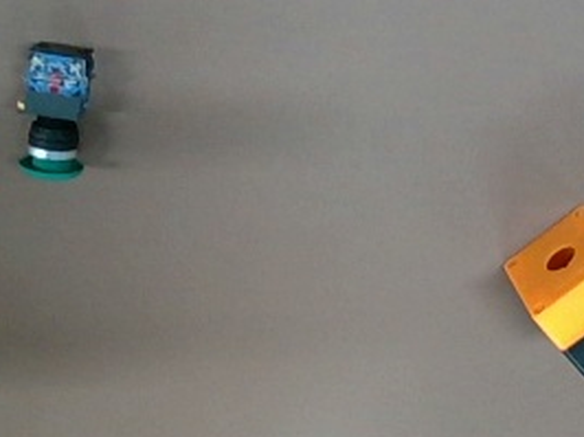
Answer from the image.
Query: How far is the spot at [95, 315] away from the spot at [268, 361]? Measure in millimeters.
Result: About 125 millimeters
Query: What distance separates the spot at [400, 244] from the camera? Measure in millimeters.
Result: About 583 millimeters
Query: Along the viewing direction, how far away is the spot at [183, 172]? Measure in millimeters.
Result: About 557 millimeters
Query: Estimate depth: the spot at [95, 315]. Measure in millimeters.
Result: About 598 millimeters
